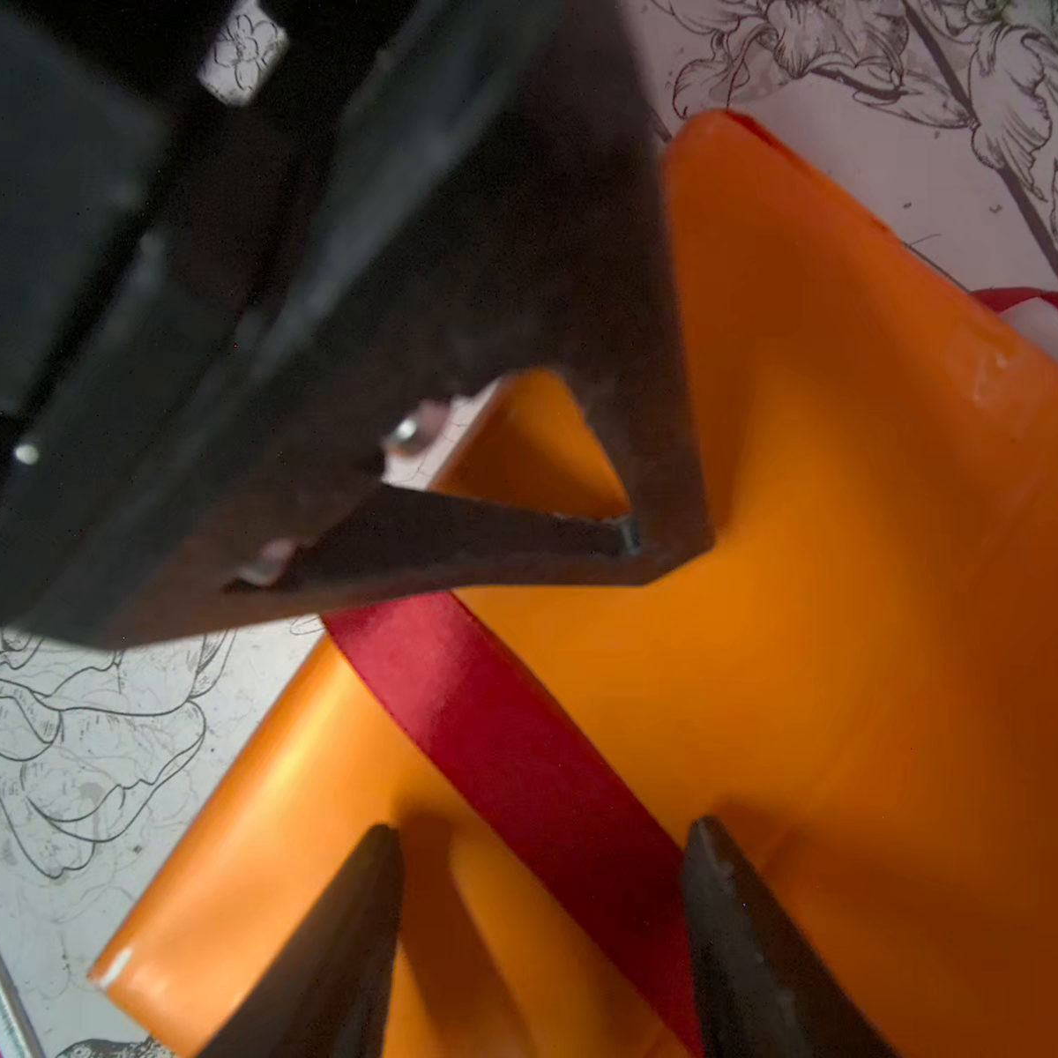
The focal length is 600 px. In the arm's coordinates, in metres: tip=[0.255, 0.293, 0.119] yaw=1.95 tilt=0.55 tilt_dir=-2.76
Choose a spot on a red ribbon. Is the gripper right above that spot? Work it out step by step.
Red ribbon: pixel (500, 733)
Spot straight below the gripper: (547, 858)
Offset right in the image ~ -0.007 m
Offset up in the image ~ 0.019 m
Image right, in the arm's axes = (cos(yaw), sin(yaw)) = (cos(1.95), sin(1.95)) = (-0.370, 0.929)
Image up, in the arm's axes = (-sin(yaw), cos(yaw)) = (-0.929, -0.370)
Move = offset right * image right + offset up * image up = -0.007 * (-0.370, 0.929) + 0.019 * (-0.929, -0.370) = (-0.015, -0.014) m
Target = tip + move = (0.255, 0.293) + (-0.015, -0.014) = (0.240, 0.279) m
Length of the move = sqrt((-0.015)**2 + (-0.014)**2) = 0.021 m
Lined up (within 0.02 m)? 0.021 >= 0.02, so no
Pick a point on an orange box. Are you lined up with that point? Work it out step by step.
Orange box: pixel (947, 641)
Spot straight below the gripper: (547, 858)
Offset right in the image ~ 0.065 m
Offset up in the image ~ 0.032 m
Image right, in the arm's axes = (cos(yaw), sin(yaw)) = (cos(1.95), sin(1.95)) = (-0.370, 0.929)
Image up, in the arm's axes = (-sin(yaw), cos(yaw)) = (-0.929, -0.370)
Move = offset right * image right + offset up * image up = 0.065 * (-0.370, 0.929) + 0.032 * (-0.929, -0.370) = (-0.054, 0.049) m
Target = tip + move = (0.255, 0.293) + (-0.054, 0.049) = (0.201, 0.342) m
Length of the move = sqrt((-0.054)**2 + 0.049**2) = 0.073 m
Lined up (within 0.02 m)? 0.073 >= 0.02, so no
